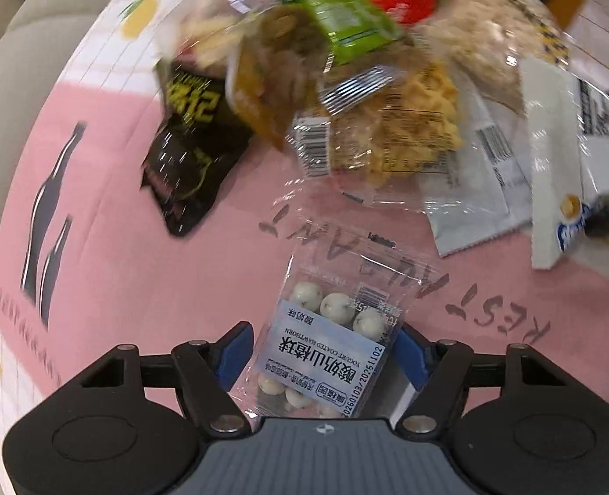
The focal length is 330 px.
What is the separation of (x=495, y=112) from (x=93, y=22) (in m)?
0.445

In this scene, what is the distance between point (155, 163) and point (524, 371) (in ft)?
0.605

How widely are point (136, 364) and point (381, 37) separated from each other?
0.138 meters

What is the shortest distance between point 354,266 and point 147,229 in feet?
0.417

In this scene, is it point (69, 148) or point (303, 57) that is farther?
point (69, 148)

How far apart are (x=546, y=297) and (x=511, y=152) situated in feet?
0.254

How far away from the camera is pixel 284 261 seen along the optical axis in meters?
0.164

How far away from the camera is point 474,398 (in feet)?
0.422

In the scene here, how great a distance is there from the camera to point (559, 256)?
125mm

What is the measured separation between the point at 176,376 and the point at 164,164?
0.368 feet

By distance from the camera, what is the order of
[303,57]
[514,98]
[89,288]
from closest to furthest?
[303,57] < [514,98] < [89,288]

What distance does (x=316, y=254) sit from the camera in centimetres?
16.1

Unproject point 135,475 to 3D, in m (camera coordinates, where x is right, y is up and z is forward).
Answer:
(-0.031, -0.040, 0.042)

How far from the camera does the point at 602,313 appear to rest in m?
0.118

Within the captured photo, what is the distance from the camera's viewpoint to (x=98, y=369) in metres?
0.075

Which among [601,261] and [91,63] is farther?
[91,63]

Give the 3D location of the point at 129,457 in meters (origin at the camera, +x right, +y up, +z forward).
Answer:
(-0.034, -0.039, 0.046)

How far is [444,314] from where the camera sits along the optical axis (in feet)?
0.466

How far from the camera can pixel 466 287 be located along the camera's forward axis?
14.1cm

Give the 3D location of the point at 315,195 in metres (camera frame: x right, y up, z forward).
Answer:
(0.005, 0.026, 0.165)

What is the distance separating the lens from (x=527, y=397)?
57 mm

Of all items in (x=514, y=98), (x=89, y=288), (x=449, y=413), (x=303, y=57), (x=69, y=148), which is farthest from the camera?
(x=69, y=148)

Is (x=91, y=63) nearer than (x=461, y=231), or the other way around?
(x=461, y=231)
